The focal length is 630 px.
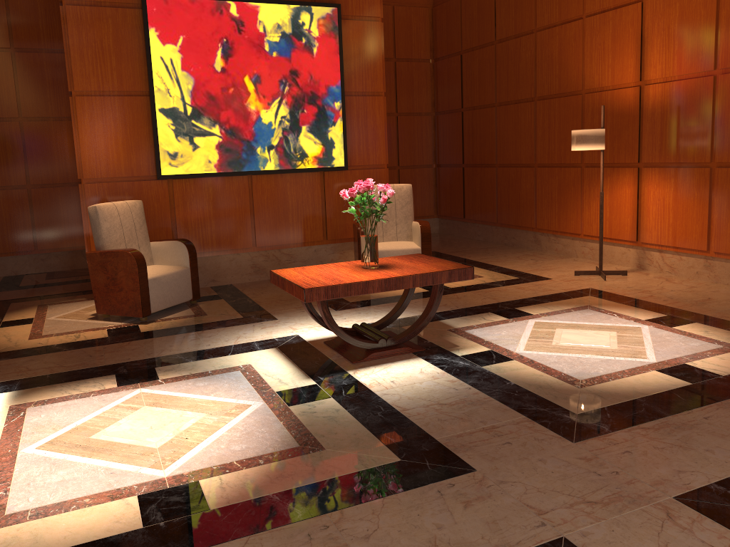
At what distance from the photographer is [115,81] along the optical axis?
19.4ft

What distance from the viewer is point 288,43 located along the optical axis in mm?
6470

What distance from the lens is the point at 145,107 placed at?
604 cm

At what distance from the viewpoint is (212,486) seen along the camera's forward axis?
2516 mm

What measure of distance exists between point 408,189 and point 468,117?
285 cm

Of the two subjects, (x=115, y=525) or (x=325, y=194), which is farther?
(x=325, y=194)

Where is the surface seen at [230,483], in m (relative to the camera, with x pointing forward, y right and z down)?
(2.53, -0.54, 0.95)

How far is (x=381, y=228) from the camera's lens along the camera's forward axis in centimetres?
660

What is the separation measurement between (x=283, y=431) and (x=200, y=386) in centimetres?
86

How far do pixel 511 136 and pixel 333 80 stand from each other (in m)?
2.67

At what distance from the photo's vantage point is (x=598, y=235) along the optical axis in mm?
6938

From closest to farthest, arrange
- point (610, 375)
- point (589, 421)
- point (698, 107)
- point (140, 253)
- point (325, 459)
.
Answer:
point (325, 459) < point (589, 421) < point (610, 375) < point (140, 253) < point (698, 107)

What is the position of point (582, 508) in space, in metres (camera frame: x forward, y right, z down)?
(2.26, 0.78, 0.93)

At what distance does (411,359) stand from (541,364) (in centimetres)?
79

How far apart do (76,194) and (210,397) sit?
5395 mm

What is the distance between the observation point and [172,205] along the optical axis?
6.26m

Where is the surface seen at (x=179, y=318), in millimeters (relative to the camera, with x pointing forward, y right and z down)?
(5247, -1542, 586)

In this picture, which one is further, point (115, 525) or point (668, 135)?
point (668, 135)

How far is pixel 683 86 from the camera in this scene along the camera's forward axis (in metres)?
5.80

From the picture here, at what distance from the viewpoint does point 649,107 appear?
617 centimetres

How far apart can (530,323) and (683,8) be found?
3360 mm

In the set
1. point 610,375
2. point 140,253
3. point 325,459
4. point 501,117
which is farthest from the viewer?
point 501,117

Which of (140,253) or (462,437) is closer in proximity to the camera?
(462,437)
